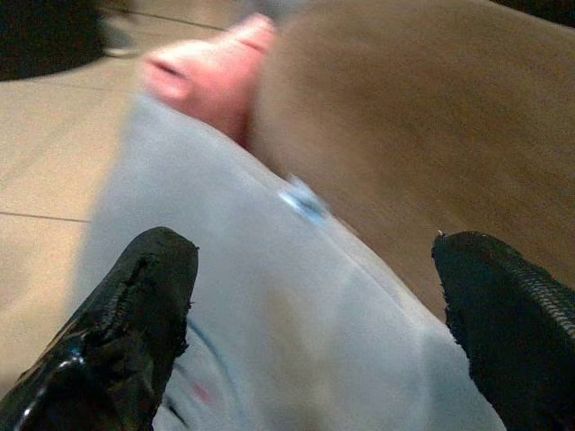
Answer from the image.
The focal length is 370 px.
[request] Does the camera see the point at 172,332 at a greater distance than the point at 428,65? Format: JSON
[reply] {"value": false}
[request] Estimate the camera's range to the point at 508,353. Answer in cm. Format: JSON
[reply] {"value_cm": 7.2}
[request] Work out how far the point at 9,138 is from the camera's viewpoint. Answer in cm. Format: JSON
[reply] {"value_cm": 87.3}
